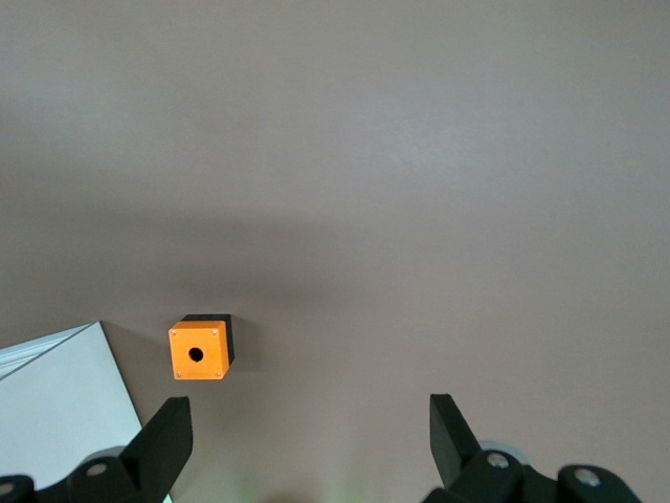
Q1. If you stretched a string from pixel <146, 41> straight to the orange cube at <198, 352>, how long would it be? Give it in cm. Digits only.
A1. 44.2

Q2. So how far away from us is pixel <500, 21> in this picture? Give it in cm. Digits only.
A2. 53.3

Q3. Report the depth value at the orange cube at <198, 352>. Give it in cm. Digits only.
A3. 58.3

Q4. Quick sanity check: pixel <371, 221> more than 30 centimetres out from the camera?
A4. yep

